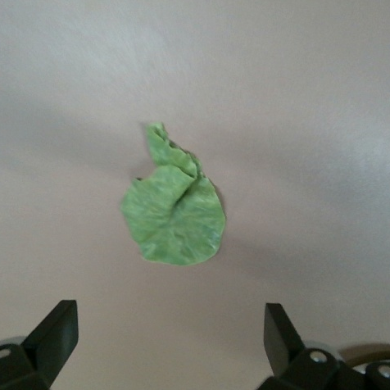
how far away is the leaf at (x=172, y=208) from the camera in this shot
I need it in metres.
roughly 0.319 metres

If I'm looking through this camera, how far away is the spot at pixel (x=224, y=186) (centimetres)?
roughly 32.1 centimetres

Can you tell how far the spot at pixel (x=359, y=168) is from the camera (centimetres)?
roughly 30.8 centimetres

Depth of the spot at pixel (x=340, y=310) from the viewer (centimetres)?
roughly 35.2 centimetres

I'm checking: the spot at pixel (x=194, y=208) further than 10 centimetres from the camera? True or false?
true

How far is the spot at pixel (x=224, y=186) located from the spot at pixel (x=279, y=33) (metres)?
roughly 0.147 metres

